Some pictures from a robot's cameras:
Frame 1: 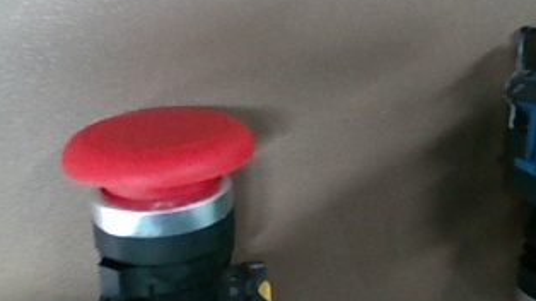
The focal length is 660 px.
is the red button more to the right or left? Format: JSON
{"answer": "left"}
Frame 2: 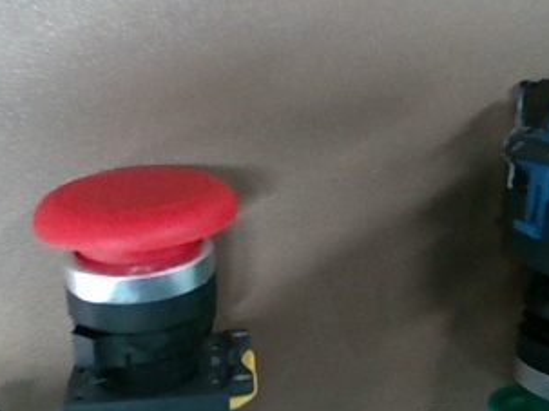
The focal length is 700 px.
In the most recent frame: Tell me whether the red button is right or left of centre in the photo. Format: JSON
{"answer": "left"}
